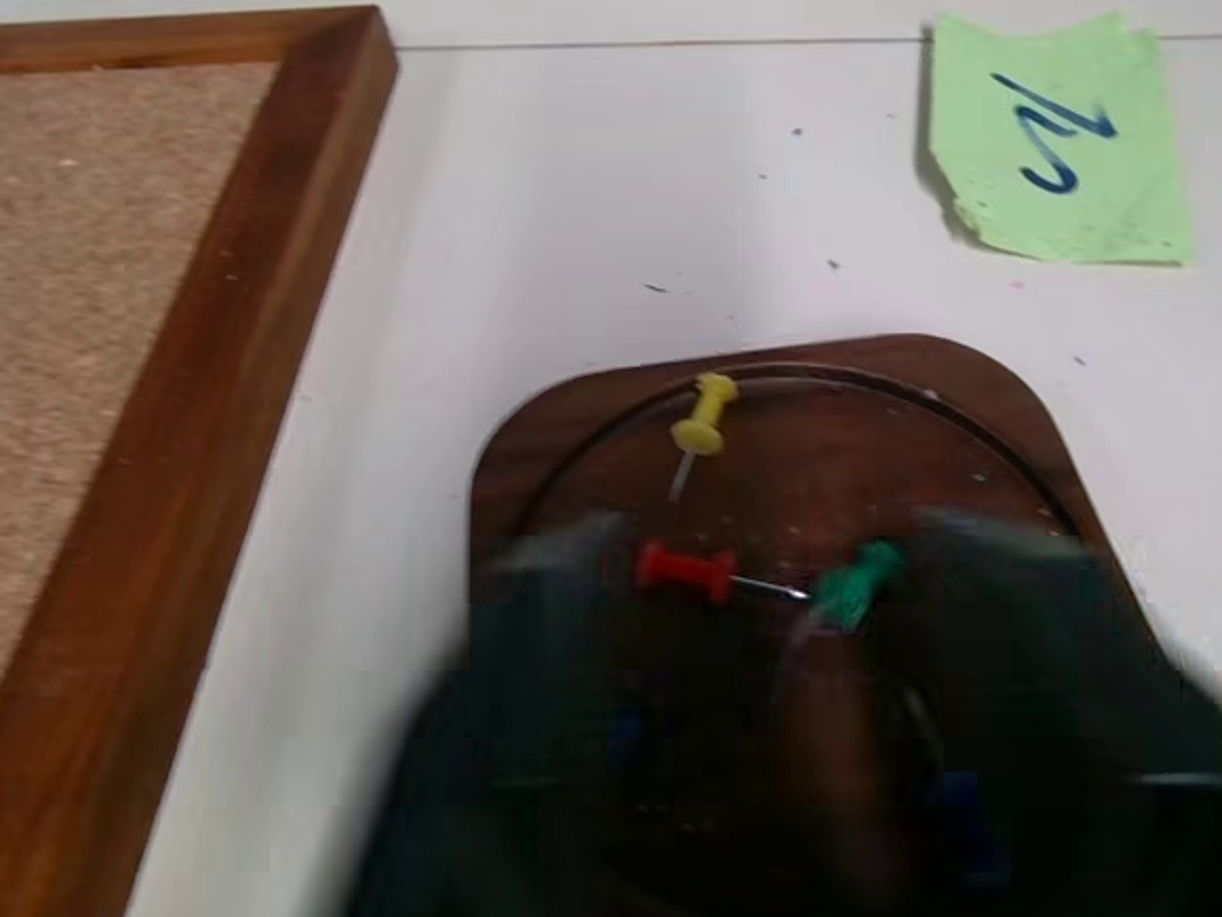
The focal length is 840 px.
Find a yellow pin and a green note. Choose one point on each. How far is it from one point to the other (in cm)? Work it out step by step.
Yellow pin: pixel (696, 433), depth ≈ 13.9 cm
Green note: pixel (1050, 138), depth ≈ 19.4 cm
Gap in the image plane ≈ 11.3 cm
Depth gap = 19.4 - 13.9 = 5.5 cm
Distance = sqrt(gap in the image plane^2 + depth gap^2) = sqrt(11.3^2 + 5.5^2) = 12.6 cm
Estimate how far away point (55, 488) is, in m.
0.14
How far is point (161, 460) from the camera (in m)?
0.14
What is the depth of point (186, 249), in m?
0.17
